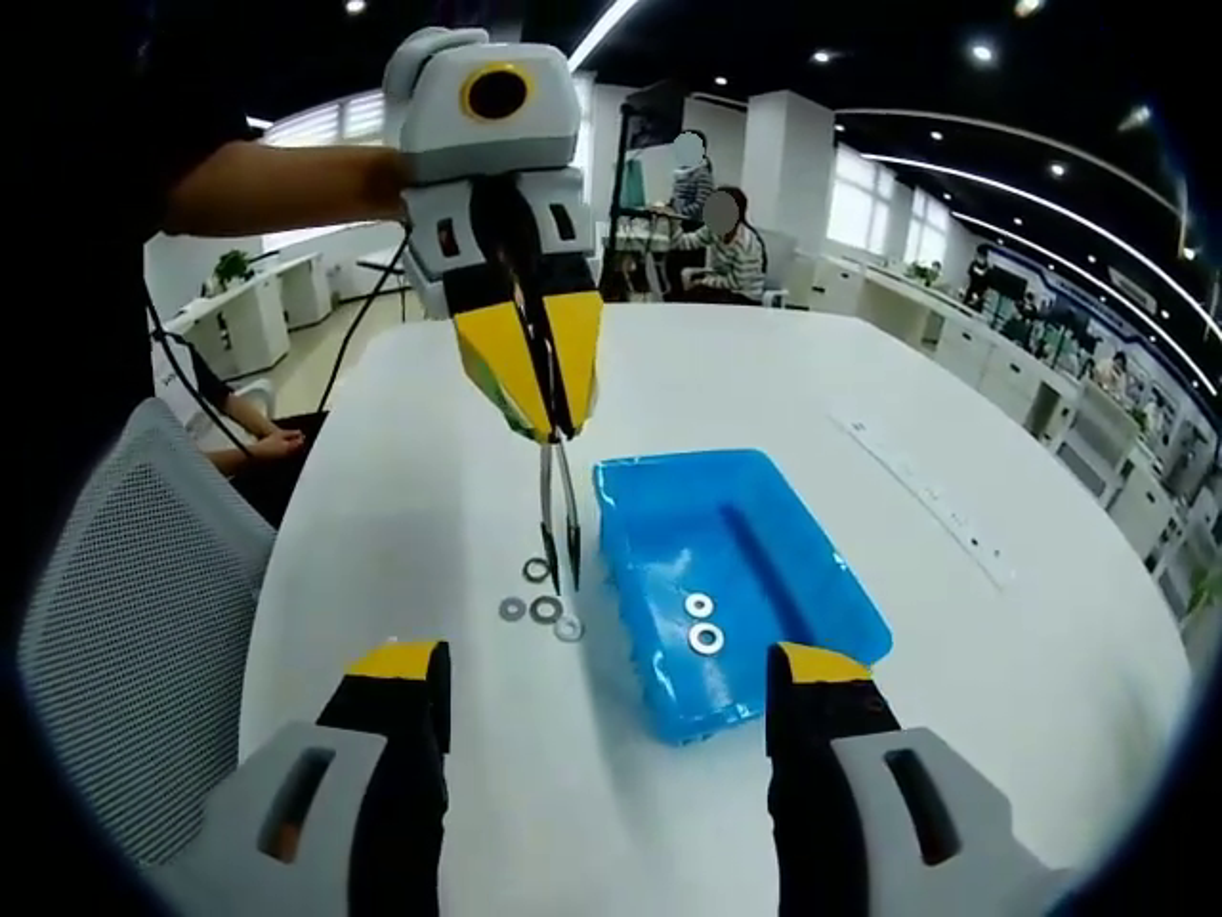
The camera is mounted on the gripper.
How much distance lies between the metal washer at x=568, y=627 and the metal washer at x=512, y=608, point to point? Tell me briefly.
The distance is about 1.4 inches.
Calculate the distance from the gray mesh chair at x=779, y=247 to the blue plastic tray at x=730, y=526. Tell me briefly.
Somewhere around 92.3 inches.
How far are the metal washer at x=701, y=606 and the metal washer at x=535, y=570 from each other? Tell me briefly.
That's roughly 4.1 inches.
